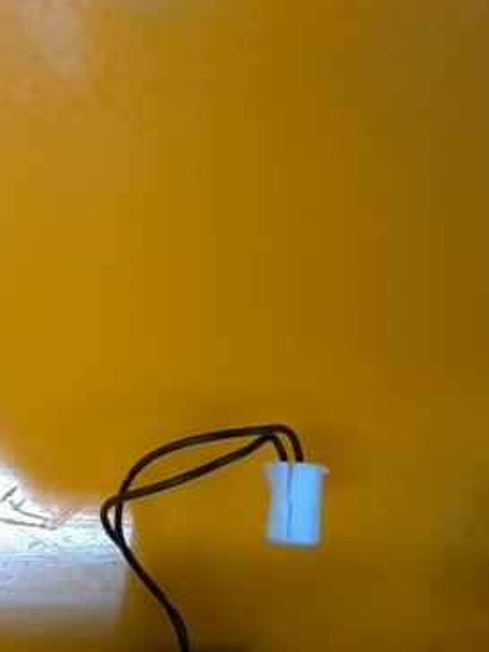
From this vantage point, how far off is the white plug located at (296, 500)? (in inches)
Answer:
3.3in
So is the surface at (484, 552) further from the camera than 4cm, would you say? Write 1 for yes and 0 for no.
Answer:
1
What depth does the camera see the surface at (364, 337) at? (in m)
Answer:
0.076m
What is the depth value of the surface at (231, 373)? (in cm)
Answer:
7.7cm
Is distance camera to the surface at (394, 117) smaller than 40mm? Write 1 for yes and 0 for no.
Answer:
0
